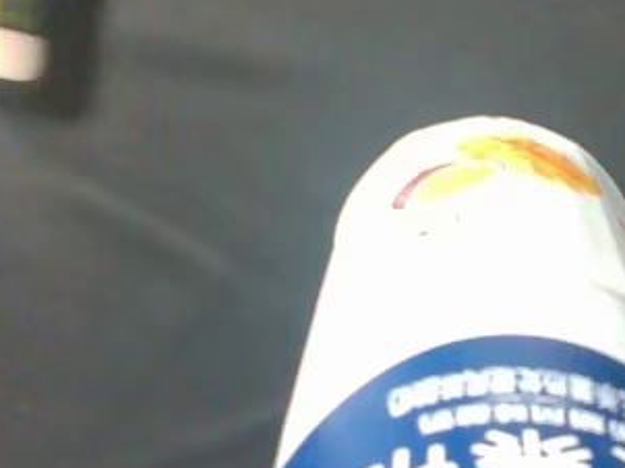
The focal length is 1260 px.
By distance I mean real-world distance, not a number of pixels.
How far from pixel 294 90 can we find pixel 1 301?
0.421 feet

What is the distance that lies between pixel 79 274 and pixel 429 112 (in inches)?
5.20

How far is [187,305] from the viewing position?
1.392 feet

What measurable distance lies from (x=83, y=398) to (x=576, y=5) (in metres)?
0.209

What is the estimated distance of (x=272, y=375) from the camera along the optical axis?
1.369 ft

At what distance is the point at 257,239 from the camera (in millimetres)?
413

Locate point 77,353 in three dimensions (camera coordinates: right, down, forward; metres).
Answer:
(-0.079, 0.040, 0.439)

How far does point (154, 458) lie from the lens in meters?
0.433

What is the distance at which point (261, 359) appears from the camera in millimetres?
418

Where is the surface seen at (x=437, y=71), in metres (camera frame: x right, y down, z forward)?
(0.039, -0.051, 0.396)

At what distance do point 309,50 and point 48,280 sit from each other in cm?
12.1

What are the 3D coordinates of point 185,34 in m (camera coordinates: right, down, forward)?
(-0.040, -0.064, 0.416)

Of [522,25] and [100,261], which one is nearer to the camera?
[522,25]

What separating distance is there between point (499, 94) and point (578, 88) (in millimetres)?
25

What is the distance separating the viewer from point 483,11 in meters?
0.391

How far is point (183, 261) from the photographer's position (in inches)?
16.67

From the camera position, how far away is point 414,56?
39.8cm

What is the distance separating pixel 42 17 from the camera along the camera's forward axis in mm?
413

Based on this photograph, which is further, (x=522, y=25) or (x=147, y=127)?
(x=147, y=127)

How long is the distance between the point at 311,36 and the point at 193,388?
0.123 meters

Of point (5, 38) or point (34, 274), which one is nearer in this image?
point (5, 38)
